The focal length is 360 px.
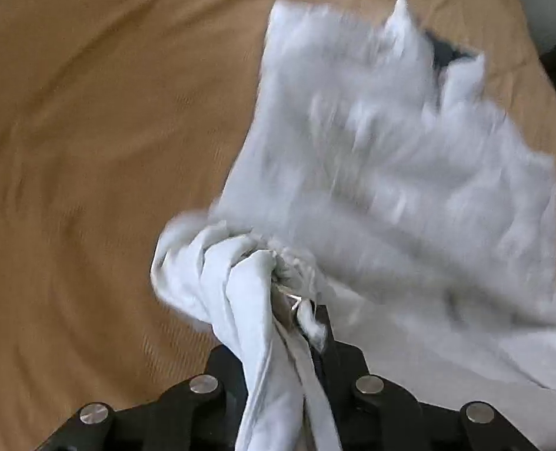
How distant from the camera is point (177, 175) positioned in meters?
0.294

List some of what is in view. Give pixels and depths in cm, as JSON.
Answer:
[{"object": "white padded jacket", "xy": [387, 177], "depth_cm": 32.1}, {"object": "tan bedspread", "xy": [28, 118], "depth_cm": 24.5}]

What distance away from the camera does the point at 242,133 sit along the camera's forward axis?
0.337m

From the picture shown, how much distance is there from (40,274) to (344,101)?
30.6 cm

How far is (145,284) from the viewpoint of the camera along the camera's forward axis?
239 millimetres

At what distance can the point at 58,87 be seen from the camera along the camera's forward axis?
27.1cm

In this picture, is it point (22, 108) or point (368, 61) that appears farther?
point (368, 61)

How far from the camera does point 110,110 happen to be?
290 mm

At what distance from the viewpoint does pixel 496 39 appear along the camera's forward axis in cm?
77.6

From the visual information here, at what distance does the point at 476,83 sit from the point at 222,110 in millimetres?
420

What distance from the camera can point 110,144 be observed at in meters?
0.276

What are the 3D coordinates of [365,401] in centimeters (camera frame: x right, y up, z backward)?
(1.9, -3.9, -7.2)

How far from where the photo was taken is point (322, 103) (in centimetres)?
33.1

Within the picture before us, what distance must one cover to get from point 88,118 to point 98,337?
185 mm

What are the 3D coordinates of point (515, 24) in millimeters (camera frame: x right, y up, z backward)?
(890, 754, -990)

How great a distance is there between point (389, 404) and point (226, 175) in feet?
0.872

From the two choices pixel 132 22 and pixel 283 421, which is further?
pixel 132 22

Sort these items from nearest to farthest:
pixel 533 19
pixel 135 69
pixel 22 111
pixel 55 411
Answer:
pixel 55 411, pixel 22 111, pixel 135 69, pixel 533 19
